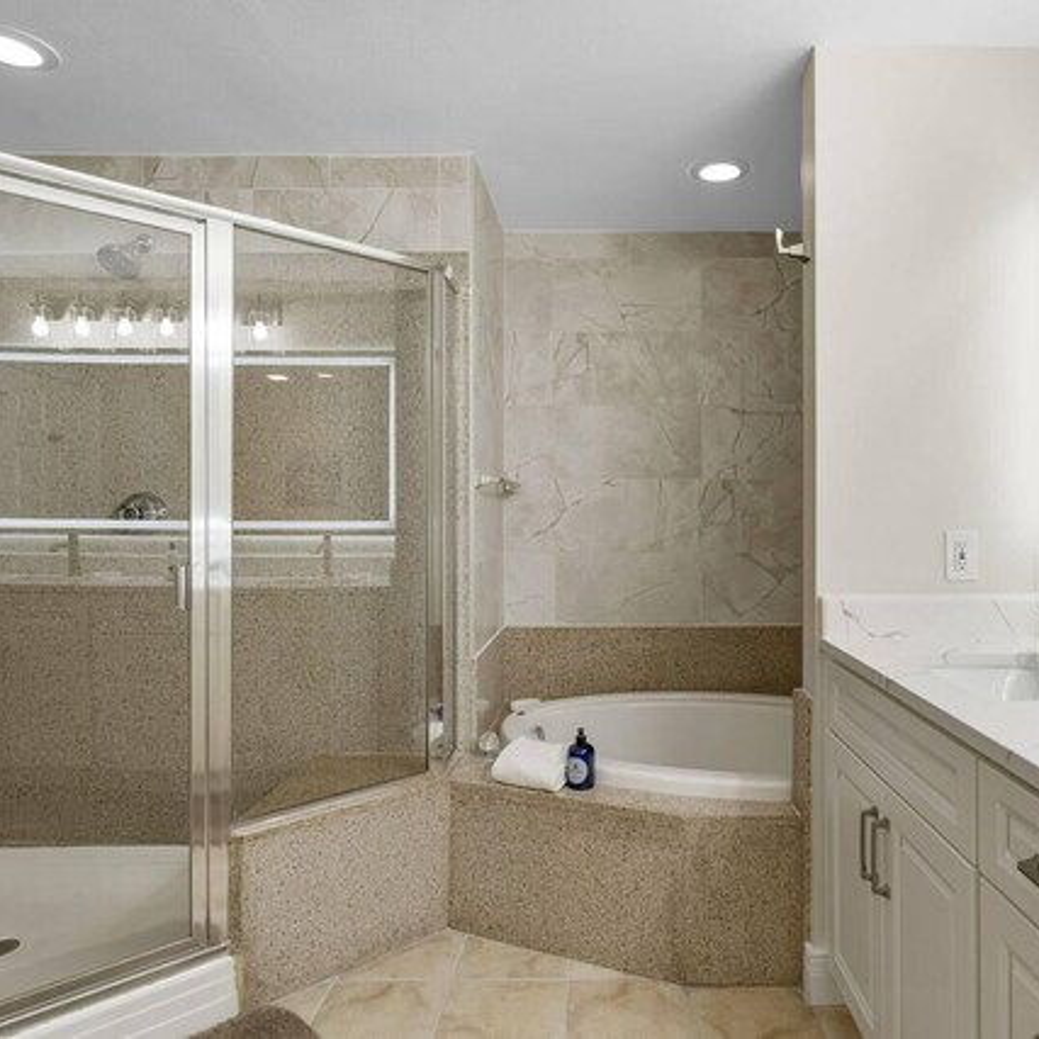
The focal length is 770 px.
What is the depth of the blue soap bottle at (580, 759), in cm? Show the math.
Endpoints: (579, 727), (579, 791)
True span ~ 17.4 cm
Apparent span = 791 - 727 = 64 px
Depth = focal length * true span / apparent span = 770 * 17.4 / 64 = 209.3 cm
